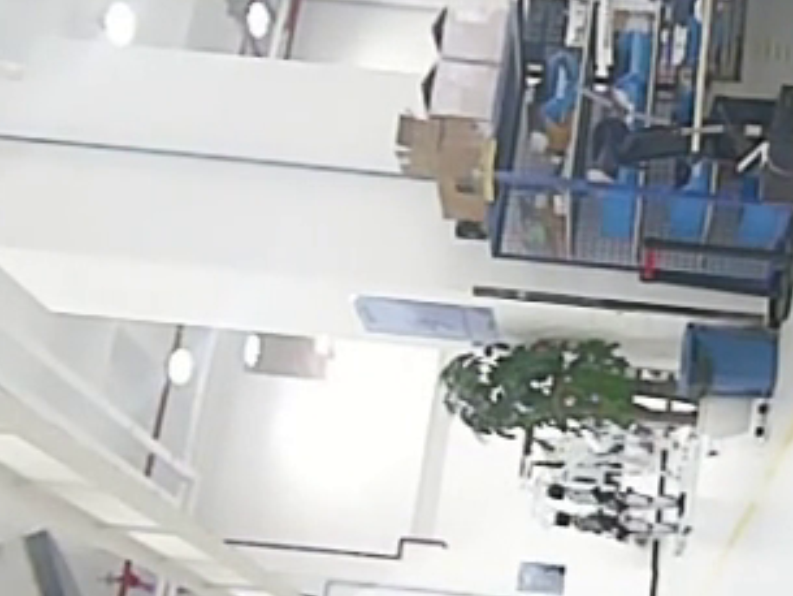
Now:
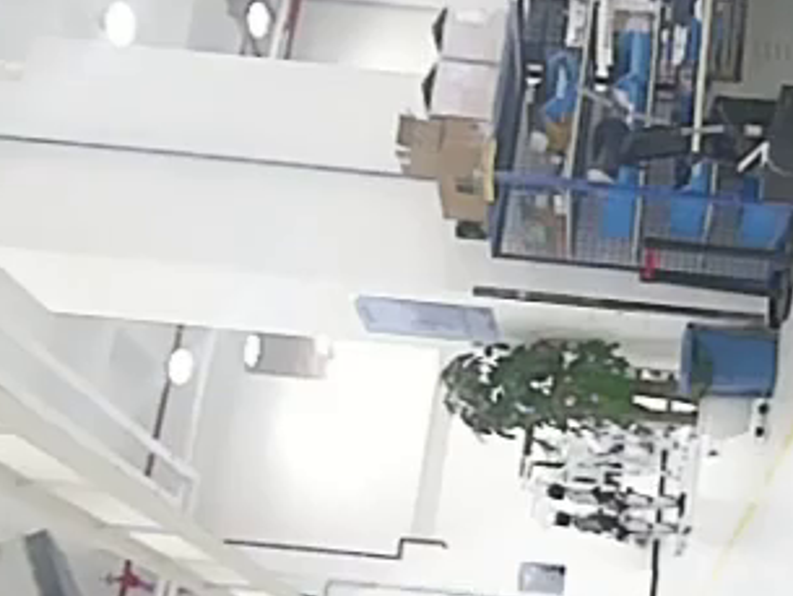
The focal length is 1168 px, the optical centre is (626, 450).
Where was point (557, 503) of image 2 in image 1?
[557, 503]
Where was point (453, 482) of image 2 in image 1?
[453, 482]
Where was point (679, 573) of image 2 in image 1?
[679, 573]
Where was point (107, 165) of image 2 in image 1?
[107, 165]
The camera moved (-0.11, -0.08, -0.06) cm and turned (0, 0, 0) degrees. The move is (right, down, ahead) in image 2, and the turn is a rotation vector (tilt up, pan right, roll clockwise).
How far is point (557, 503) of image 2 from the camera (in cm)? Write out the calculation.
Match in image 1: (557, 503)
Lens distortion: small
Corrected for the turn = (557, 503) rotated by (0, 0, 0) degrees = (557, 503)
Disparity in x = 557 − 557 = 0 px, too small to triangulate
Estimated depth ≈ 692.8 cm
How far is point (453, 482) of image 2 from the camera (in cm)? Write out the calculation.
Match in image 1: (453, 482)
Lens distortion: small
Corrected for the turn = (453, 482) rotated by (0, 0, 0) degrees = (453, 482)
Disparity in x = 453 − 453 = 0 px, too small to triangulate
Estimated depth ≈ 710.9 cm
